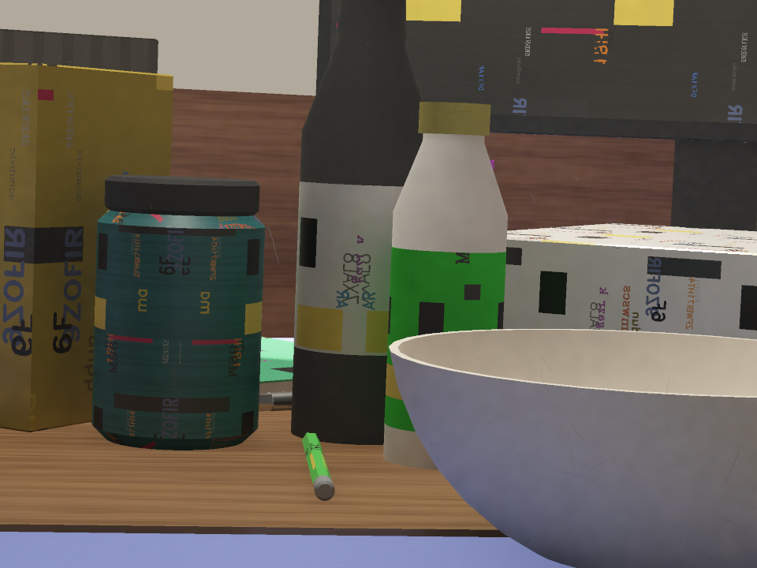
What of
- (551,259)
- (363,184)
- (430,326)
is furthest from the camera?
(551,259)

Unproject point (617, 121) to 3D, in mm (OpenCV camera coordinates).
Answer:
(157, -107, 1164)

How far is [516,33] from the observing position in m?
1.176

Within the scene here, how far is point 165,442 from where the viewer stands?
753 mm

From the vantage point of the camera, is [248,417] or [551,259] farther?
[551,259]

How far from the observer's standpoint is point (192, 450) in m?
0.759

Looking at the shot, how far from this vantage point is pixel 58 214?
31.18 inches

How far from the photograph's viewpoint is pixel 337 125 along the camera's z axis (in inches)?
30.81

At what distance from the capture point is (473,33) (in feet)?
3.883

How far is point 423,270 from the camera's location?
732 millimetres

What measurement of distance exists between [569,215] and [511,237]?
68.0cm

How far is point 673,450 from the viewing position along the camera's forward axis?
513 millimetres

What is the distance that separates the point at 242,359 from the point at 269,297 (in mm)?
639

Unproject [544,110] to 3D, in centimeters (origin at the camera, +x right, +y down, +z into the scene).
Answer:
(11.0, -11.4, 117.5)

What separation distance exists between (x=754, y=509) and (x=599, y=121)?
26.15 inches

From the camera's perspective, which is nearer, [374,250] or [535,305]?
[374,250]

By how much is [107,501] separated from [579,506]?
196mm
